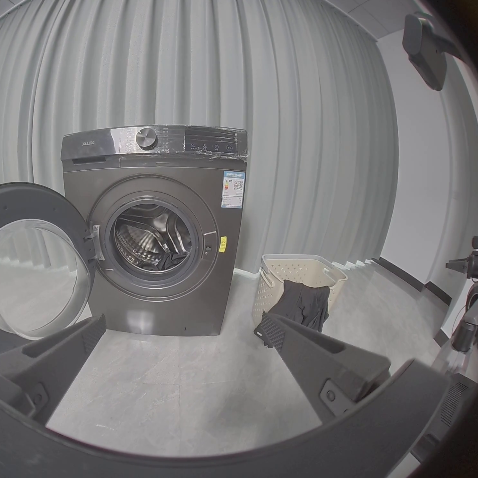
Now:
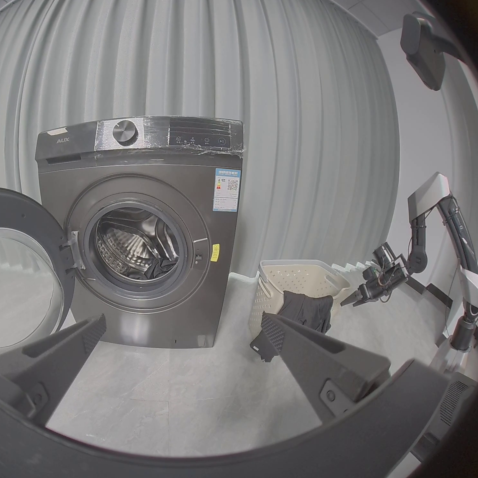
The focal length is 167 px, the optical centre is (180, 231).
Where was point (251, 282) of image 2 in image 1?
[254, 278]
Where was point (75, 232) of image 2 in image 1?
[97, 226]
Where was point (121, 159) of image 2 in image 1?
[142, 162]
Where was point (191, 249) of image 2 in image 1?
[201, 241]
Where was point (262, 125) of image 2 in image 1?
[264, 129]
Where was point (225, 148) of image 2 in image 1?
[232, 153]
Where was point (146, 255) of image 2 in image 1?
[156, 250]
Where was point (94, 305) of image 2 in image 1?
[110, 295]
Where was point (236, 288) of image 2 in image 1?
[240, 283]
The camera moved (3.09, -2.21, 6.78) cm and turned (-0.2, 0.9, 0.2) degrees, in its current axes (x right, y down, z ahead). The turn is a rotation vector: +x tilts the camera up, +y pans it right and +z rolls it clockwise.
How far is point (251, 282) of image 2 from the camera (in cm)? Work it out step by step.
Same point in image 1: (254, 278)
Lens distortion: too large to triangulate
Estimated depth ≈ 112.0 cm
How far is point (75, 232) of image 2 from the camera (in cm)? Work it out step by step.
Same point in image 1: (97, 226)
Lens distortion: too large to triangulate
Estimated depth ≈ 47.0 cm
